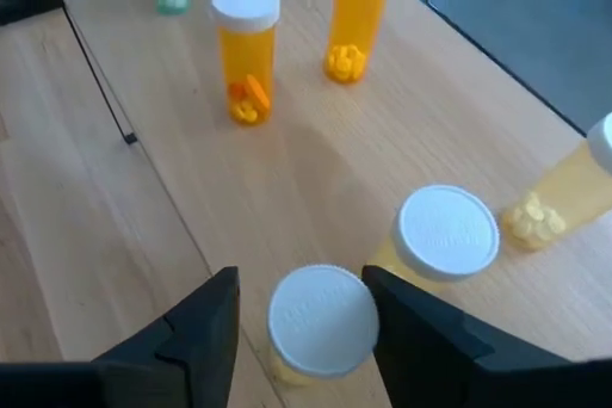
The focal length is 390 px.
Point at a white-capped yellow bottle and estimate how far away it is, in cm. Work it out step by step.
Location: (438, 249)
Edge pixels: (396, 215), (485, 267)
Size in the image = sqrt((485 - 396)^2 + (267 - 215)^2) = 103 px
Real size: about 2.5 cm
Depth = focal length * real size / size in the image = 390 * 2.5 / 103 = 9.5 cm
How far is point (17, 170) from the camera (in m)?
0.354
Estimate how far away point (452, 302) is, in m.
0.158
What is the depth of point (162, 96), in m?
0.203
